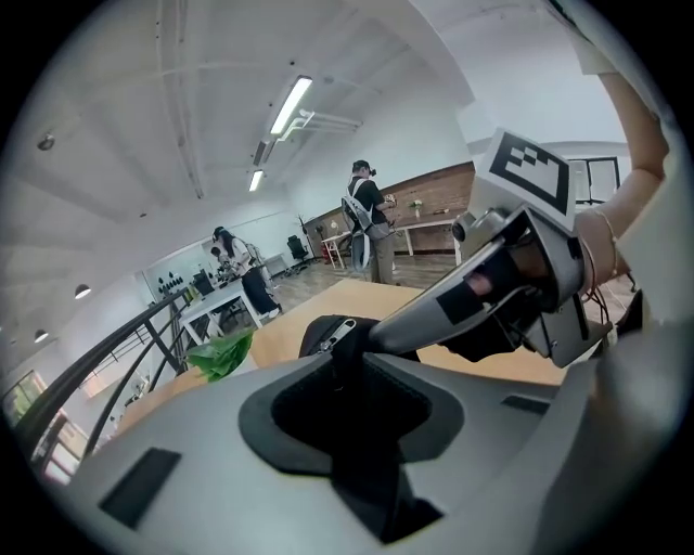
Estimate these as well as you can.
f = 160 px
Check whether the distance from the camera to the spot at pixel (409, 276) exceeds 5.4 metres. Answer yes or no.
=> no
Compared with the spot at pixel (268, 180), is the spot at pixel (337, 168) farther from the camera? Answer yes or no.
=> no
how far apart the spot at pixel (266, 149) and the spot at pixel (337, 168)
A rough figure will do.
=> around 1.6 metres
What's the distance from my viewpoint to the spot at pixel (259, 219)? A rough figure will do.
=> around 4.8 metres
